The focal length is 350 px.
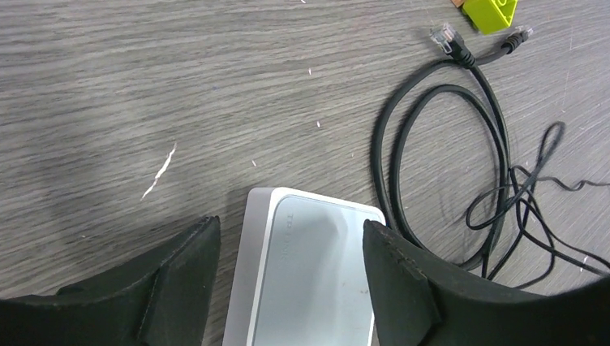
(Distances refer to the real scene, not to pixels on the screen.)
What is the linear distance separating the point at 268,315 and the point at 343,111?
11.2 centimetres

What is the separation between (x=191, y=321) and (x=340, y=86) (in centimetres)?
13.9

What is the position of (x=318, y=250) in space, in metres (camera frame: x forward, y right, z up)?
(0.154, 0.006, -0.034)

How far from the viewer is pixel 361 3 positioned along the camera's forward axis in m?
0.205

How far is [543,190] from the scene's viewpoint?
332 mm

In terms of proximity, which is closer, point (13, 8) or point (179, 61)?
point (13, 8)

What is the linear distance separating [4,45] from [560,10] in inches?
17.82

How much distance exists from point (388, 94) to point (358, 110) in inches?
1.07

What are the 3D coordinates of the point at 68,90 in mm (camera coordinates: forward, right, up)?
(122, -84, 29)

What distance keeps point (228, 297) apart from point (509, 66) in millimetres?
294

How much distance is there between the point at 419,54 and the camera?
0.766ft

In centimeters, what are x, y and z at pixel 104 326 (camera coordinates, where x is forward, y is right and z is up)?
(5.9, -3.5, -2.7)

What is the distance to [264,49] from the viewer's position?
16.8cm

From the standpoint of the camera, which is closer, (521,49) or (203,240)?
(203,240)

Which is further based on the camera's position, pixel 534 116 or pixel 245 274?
pixel 534 116

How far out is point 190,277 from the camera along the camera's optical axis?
0.107 m

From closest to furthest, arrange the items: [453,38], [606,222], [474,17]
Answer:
1. [453,38]
2. [474,17]
3. [606,222]

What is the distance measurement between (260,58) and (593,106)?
42.8 cm

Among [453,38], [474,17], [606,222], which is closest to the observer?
[453,38]

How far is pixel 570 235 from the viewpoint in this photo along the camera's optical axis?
1.200 feet

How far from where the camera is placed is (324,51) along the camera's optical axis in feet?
0.617

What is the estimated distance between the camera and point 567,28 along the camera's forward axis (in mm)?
373

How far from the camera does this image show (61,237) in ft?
0.390
